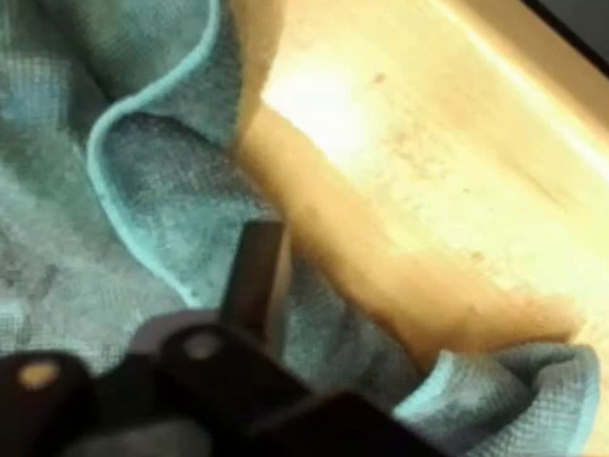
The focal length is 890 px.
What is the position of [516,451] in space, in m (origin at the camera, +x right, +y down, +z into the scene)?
(0.052, 0.055, 0.222)

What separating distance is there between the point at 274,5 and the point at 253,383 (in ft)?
0.438

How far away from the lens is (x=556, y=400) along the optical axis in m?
0.220

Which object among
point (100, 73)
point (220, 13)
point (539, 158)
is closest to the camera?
point (220, 13)

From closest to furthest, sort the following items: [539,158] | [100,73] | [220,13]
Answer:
[220,13] < [539,158] < [100,73]

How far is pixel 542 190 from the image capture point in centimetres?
22.5

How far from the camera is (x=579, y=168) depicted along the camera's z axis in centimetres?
21.9

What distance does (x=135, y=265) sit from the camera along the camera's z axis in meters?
0.246

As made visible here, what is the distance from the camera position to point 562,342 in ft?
0.809

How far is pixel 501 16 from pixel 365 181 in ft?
0.186

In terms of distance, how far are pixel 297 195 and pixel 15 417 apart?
15.2cm

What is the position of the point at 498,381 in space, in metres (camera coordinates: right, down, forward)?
(0.051, 0.040, 0.235)

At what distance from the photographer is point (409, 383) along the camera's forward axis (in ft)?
0.848

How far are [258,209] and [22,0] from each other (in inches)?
3.03

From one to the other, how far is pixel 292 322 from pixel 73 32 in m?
0.096

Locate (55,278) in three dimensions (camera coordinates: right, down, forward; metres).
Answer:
(-0.070, 0.014, 0.261)

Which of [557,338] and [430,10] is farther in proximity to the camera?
[557,338]

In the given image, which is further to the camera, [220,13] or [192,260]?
[192,260]

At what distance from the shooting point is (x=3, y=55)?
219 mm

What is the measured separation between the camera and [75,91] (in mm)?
225

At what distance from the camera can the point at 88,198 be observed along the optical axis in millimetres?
229

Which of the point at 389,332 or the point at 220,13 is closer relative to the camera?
the point at 220,13

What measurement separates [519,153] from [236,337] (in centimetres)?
12.5
